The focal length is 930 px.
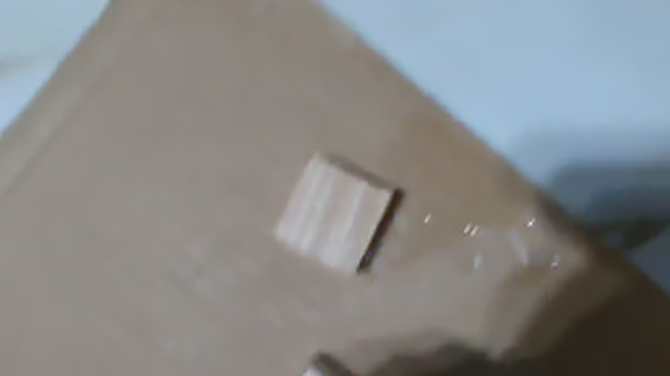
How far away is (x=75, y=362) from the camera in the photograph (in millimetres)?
329

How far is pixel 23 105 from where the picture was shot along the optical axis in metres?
0.34

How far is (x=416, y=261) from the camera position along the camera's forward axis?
1.073 ft

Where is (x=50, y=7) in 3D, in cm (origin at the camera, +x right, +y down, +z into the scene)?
(-10.1, -6.4, 33.9)

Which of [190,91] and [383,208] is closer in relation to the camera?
[383,208]

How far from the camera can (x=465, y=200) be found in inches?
12.91

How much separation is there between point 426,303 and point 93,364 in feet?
0.39

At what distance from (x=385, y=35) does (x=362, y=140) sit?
0.04 metres

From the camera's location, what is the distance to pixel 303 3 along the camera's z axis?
1.094ft

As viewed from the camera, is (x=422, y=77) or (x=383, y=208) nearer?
(x=383, y=208)

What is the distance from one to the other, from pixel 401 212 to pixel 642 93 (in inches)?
3.78

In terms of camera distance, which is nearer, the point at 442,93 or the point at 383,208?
the point at 383,208

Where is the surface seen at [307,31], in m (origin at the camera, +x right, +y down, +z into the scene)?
(-0.010, -0.055, 0.333)

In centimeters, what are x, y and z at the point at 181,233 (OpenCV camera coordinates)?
(-5.4, 1.6, 33.0)

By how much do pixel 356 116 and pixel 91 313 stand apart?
0.12 meters

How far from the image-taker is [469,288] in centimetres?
32.6

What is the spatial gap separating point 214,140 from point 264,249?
0.139 feet

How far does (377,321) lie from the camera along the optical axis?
1.070 ft

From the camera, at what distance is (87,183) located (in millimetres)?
332

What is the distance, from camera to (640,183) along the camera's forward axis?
33.1 cm

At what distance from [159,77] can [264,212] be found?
6.1 cm
